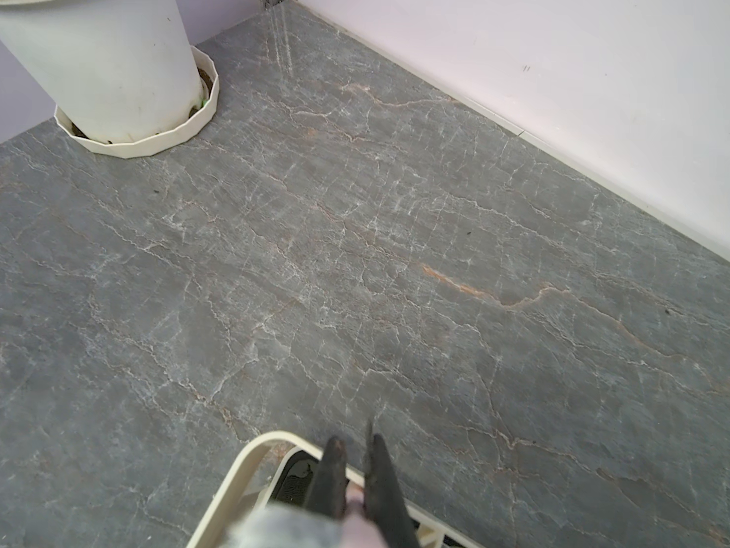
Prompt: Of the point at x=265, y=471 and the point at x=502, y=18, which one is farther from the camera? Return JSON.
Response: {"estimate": "point at x=502, y=18"}

